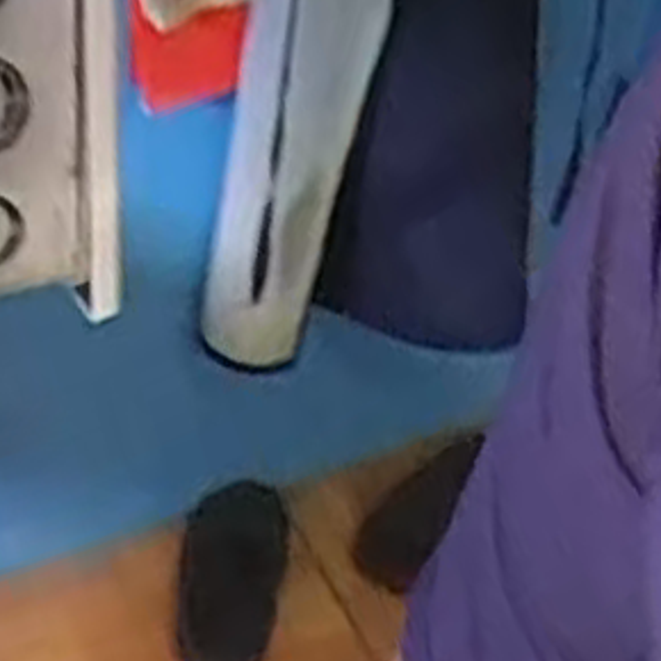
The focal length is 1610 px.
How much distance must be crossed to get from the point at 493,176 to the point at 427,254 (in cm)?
10.2

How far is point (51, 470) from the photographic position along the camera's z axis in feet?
5.396

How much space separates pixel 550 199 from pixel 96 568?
647 mm

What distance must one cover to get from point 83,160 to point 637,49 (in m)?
1.338

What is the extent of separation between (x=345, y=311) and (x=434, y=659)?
4.079ft

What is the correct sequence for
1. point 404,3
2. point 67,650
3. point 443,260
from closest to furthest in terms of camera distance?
1. point 404,3
2. point 443,260
3. point 67,650

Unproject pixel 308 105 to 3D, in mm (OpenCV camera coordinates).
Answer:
(-21, -211, 1508)

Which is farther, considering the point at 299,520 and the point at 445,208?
the point at 299,520

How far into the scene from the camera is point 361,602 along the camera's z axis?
1751mm

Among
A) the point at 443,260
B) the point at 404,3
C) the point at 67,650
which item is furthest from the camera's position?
the point at 67,650

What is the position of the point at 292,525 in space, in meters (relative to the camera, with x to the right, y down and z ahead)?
(-0.042, 0.222, 1.886)

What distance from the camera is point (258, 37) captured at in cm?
145.6

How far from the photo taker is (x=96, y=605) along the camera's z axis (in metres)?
1.828

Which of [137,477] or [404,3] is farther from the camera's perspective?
[137,477]

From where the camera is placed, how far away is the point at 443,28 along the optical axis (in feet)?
4.909

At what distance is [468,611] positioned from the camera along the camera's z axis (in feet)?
1.227

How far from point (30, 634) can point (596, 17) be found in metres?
0.880

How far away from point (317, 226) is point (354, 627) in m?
0.435

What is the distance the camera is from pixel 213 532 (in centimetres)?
185.3

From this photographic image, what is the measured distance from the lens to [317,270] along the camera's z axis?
1.628 m

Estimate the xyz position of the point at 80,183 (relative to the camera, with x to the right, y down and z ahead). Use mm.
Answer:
(-54, -32, 351)

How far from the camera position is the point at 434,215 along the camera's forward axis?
5.231 feet

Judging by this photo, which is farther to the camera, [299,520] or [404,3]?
[299,520]
